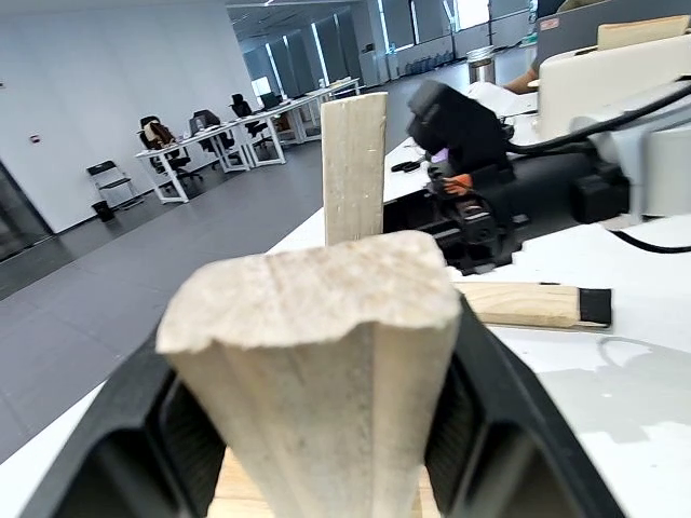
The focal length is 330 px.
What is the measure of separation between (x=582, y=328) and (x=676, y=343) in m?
0.059

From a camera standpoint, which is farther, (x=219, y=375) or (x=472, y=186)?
(x=472, y=186)

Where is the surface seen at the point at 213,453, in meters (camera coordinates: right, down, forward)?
(-0.025, 0.035, 0.063)

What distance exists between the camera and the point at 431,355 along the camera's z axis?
5.2cm

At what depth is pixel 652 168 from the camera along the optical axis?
0.168m

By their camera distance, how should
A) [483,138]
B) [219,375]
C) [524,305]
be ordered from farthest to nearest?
[524,305], [483,138], [219,375]

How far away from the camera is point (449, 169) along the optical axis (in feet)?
0.580

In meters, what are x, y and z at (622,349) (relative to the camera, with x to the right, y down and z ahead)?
(0.216, 0.059, 0.253)

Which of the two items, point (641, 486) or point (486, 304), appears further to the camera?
point (486, 304)

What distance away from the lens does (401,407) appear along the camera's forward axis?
0.185 ft

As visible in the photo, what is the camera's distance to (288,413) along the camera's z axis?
56 millimetres

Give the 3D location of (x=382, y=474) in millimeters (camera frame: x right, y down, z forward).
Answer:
(8, 41, 66)

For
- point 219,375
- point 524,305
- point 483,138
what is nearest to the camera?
point 219,375

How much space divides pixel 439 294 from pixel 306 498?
0.055 meters

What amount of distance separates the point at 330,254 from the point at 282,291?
0.012m

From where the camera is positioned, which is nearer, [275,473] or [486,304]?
[275,473]

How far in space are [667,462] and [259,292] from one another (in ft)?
0.863

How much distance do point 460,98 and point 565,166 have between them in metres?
0.068

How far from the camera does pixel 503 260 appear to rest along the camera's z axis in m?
0.183

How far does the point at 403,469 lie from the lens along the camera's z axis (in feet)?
0.217

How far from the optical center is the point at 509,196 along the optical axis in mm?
171

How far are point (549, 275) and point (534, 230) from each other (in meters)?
0.201

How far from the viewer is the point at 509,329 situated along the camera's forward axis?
0.295 m
